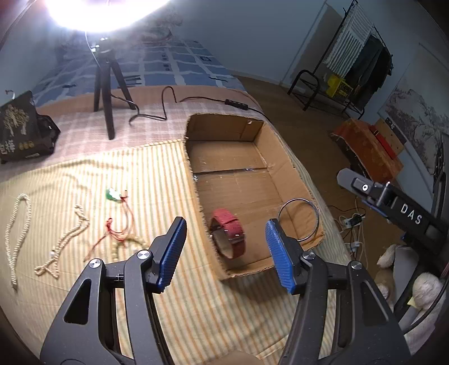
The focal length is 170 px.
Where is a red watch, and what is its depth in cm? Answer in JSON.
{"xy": [226, 231], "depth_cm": 18.4}
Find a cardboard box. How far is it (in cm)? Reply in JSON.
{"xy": [242, 169], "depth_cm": 32.1}
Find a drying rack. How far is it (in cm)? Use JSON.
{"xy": [318, 90], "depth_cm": 140.4}
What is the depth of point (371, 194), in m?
0.104
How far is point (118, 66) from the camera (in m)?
0.245
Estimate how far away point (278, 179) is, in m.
0.319
